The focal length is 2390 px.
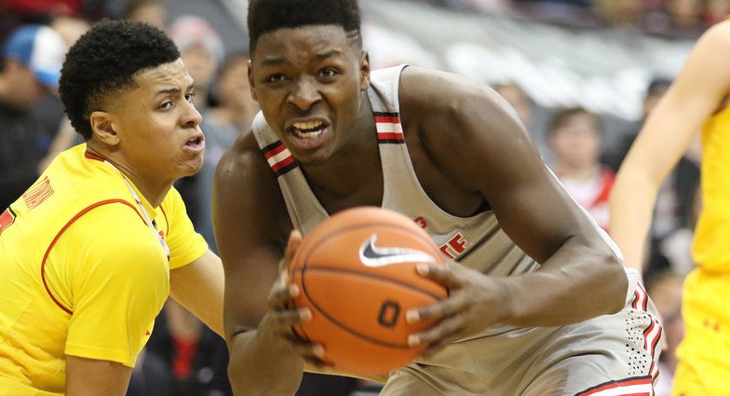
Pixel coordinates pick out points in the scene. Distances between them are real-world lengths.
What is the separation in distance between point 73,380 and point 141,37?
1.20 meters

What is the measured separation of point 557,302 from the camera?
20.8 ft

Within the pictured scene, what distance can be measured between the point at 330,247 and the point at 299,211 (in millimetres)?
1584

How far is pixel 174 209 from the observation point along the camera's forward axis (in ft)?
28.4

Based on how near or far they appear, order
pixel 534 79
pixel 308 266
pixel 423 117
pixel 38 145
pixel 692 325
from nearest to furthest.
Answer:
1. pixel 308 266
2. pixel 423 117
3. pixel 692 325
4. pixel 38 145
5. pixel 534 79

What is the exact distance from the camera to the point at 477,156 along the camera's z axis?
6.87 meters

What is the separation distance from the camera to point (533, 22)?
1005 inches

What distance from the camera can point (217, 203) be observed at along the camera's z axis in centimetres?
749

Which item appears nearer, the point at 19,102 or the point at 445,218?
the point at 445,218

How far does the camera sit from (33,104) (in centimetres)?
1407

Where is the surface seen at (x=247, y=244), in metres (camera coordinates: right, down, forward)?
(-0.36, 0.14, 7.35)

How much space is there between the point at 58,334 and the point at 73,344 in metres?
0.22

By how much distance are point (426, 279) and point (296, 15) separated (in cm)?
125

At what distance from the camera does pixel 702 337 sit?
29.5 feet

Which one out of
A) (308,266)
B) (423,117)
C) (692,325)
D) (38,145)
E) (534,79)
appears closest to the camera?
(308,266)

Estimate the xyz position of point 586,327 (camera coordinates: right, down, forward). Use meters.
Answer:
(0.70, 0.41, 7.60)

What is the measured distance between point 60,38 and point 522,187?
8.38 meters

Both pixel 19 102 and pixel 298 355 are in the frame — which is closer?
pixel 298 355

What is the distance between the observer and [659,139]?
914 cm

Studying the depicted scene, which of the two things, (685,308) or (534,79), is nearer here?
(685,308)

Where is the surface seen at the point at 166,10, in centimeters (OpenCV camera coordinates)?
(-150, -142, 1804)

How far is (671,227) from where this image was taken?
19.0 metres

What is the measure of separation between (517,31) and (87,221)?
59.0 ft
